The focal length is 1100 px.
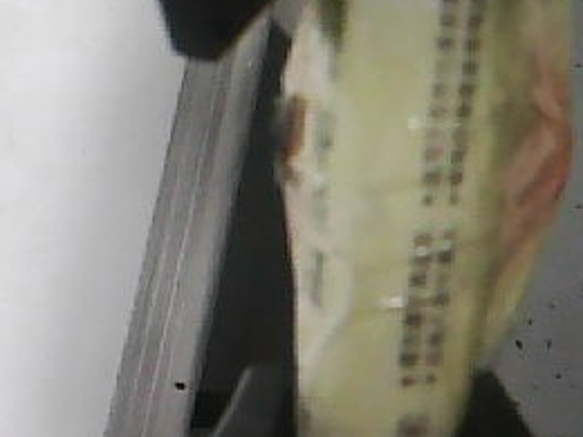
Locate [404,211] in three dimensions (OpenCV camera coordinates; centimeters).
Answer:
(0.9, -0.1, 9.1)

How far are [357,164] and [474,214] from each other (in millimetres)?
11

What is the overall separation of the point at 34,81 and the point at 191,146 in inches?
1.70

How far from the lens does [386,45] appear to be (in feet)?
0.286

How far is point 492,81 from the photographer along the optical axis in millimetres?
89

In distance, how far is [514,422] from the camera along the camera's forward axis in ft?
0.329

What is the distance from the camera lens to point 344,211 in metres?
0.093

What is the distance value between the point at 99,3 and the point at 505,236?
0.194 meters

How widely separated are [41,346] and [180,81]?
7.3cm

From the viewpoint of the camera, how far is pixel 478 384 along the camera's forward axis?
0.108 meters

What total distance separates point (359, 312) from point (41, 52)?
0.188m

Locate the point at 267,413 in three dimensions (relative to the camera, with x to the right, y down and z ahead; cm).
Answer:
(-0.2, 1.7, 10.2)

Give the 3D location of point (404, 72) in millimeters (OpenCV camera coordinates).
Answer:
(9, -12, 88)

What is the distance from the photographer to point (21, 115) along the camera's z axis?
263 millimetres

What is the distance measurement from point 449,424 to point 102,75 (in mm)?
192

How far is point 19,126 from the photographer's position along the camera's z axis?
0.262m

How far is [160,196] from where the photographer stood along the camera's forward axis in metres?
0.282

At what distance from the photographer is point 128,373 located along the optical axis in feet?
0.907
